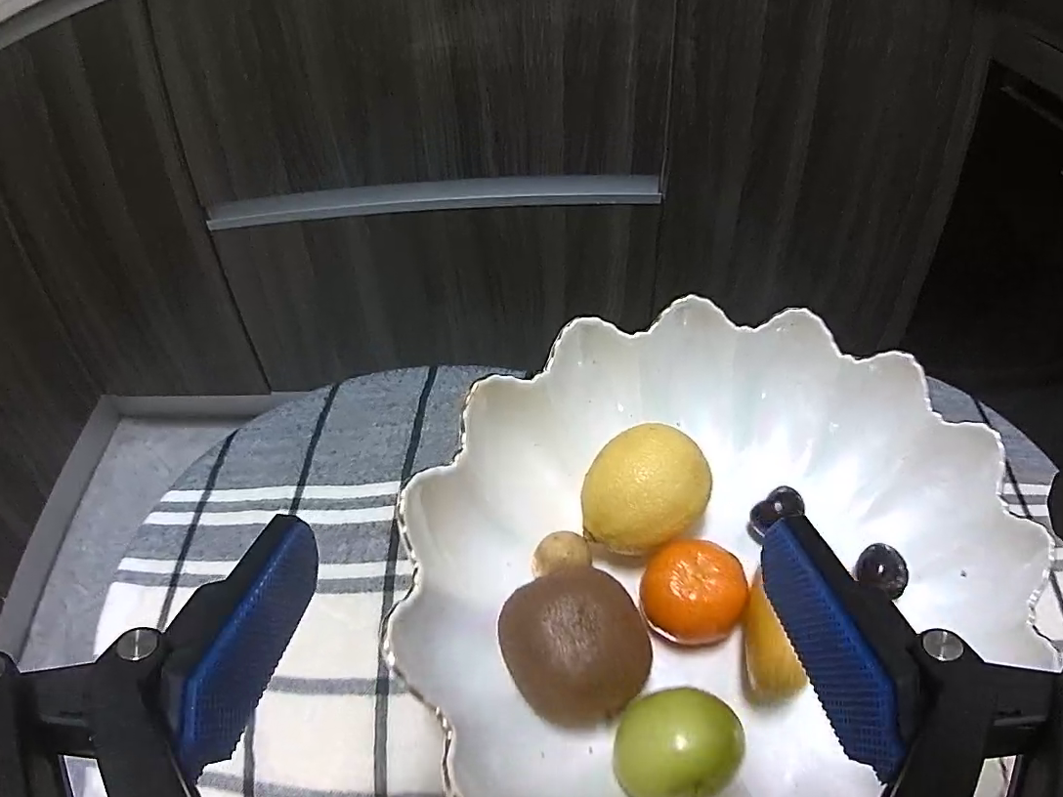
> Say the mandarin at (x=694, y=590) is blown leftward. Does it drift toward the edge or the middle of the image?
the middle
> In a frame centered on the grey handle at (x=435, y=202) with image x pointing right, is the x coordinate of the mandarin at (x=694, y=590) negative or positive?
positive
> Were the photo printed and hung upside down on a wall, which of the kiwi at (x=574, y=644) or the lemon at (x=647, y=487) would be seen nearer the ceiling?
the kiwi
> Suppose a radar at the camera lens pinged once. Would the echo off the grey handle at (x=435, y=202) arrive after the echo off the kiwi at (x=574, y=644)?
yes
